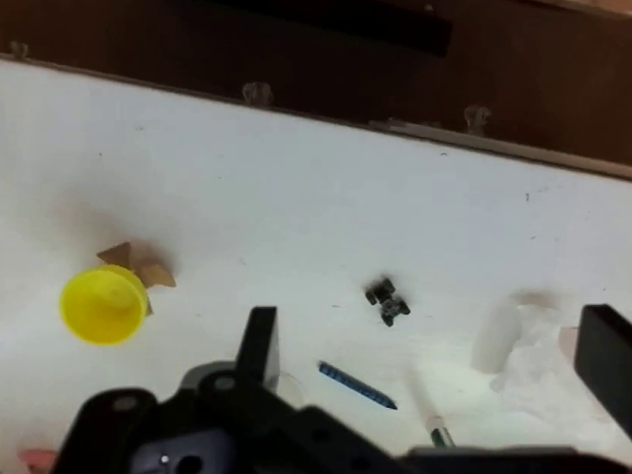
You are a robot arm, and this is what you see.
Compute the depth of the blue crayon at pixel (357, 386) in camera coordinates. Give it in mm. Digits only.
506
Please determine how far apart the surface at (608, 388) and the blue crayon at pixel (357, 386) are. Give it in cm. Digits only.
38.0
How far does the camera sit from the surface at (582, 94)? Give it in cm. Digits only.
131.9
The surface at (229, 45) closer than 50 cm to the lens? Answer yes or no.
No
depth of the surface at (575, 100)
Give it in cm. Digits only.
132.2
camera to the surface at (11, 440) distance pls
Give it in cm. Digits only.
50.6
